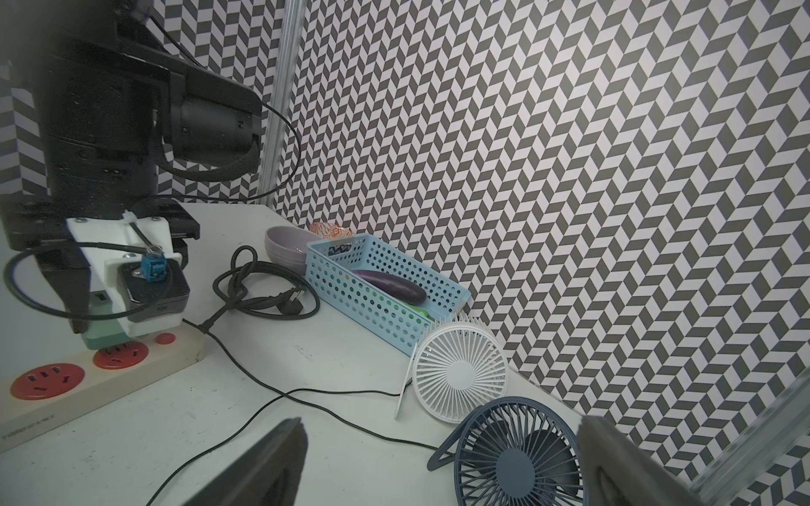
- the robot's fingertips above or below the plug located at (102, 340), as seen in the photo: below
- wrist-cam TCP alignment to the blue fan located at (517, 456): 8 centimeters to the right, 18 centimeters down
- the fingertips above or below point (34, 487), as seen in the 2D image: above
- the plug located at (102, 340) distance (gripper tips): 35 centimeters
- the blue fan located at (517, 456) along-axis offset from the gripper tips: 10 centimeters
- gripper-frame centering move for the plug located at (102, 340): 31 centimeters to the left, 9 centimeters down
